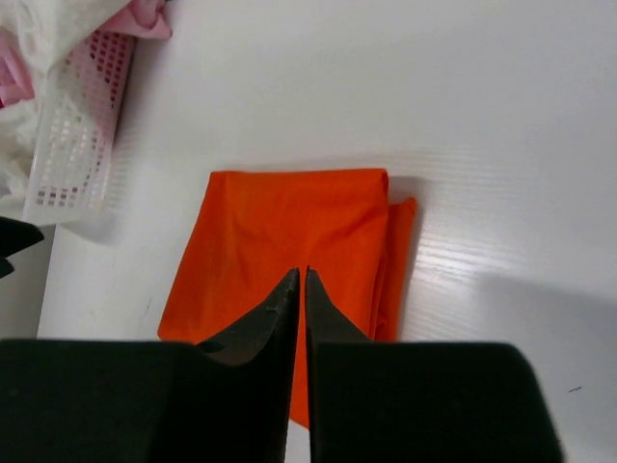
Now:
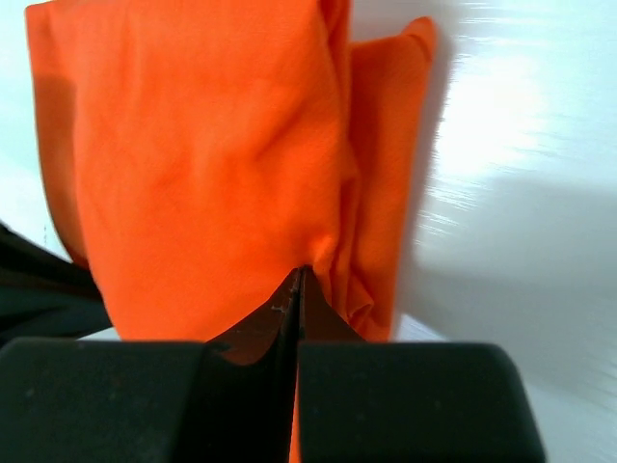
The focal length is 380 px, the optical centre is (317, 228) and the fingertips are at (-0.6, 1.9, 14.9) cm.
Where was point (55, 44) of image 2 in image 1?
[225, 190]
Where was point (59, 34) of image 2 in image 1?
[229, 185]
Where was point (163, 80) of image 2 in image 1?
[297, 206]
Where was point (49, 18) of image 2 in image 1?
[225, 178]
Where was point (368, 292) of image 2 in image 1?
[385, 318]
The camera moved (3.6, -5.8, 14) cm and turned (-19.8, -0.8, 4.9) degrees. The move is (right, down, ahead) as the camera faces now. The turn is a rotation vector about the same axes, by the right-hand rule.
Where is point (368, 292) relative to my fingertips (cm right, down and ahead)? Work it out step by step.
In image 1: (385, 318)
Lens distortion: small
With the camera's turn undone = (385, 318) rotated by (19.8, 0.8, -4.9) degrees = (391, 179)
Shift in y = 179 - 292 = -113 px
Pixels from centre = 179 - 228 = -49 px
Depth = (focal length * move down - pixels from centre * move ahead) / shift = (380 * (-5.8) - (-49) * 14) / (-113) = (-2204 - (-686)) / (-113) = -1518 / (-113) = 13.4 cm
Right of the camera = (x - centre x) * depth / focal length = (368 - 317) * 13.4 / 380 = 1.8 cm
Down from the camera = (y - centre y) * depth / focal length = (292 - 228) * 13.4 / 380 = 2.3 cm
From the fingertips = (right, down, depth) - fingertips = (1.8, 2.3, 13.4) - (-0.6, 1.9, 14.9) = (2.4, 0.4, -1.5) cm
Between the fingers? maybe
